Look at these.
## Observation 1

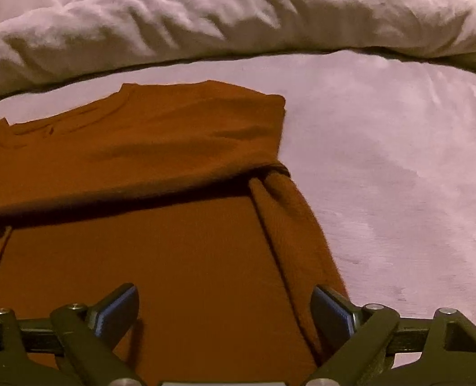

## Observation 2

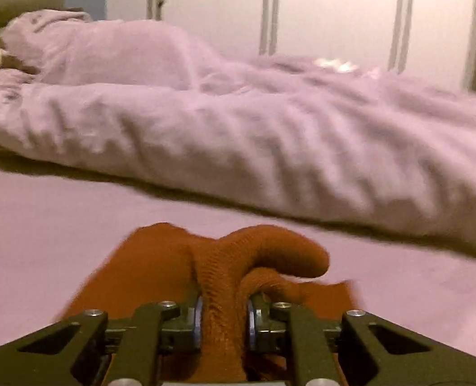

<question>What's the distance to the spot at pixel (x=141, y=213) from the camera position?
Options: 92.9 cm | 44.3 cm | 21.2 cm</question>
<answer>44.3 cm</answer>
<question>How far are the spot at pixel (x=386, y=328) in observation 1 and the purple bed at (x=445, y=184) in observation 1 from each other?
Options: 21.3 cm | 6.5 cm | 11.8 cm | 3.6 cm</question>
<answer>21.3 cm</answer>
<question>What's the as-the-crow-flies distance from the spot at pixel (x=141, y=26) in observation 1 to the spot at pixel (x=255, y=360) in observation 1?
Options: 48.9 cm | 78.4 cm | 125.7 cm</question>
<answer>48.9 cm</answer>
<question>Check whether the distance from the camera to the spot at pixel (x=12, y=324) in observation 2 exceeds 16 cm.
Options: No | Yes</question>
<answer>Yes</answer>
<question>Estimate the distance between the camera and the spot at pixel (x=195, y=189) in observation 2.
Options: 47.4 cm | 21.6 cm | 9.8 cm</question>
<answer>47.4 cm</answer>
